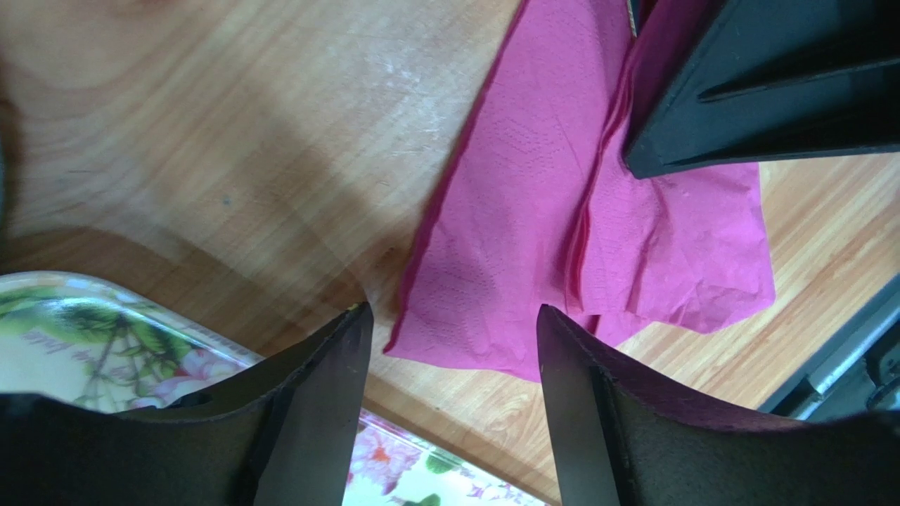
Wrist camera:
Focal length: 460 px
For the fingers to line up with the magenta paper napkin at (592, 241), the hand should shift 54 mm right.
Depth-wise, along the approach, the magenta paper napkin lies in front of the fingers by 39 mm.
